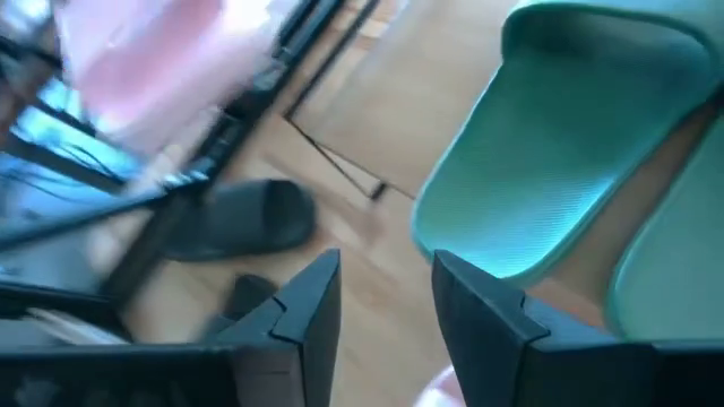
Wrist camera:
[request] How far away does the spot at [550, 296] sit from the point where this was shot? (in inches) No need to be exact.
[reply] 13 inches
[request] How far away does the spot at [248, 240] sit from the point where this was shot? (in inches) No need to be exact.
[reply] 18 inches
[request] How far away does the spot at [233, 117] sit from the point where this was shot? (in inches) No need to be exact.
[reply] 22 inches
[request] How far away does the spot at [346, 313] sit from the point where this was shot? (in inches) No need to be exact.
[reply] 15 inches
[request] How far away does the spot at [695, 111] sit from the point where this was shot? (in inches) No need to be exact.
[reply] 7 inches
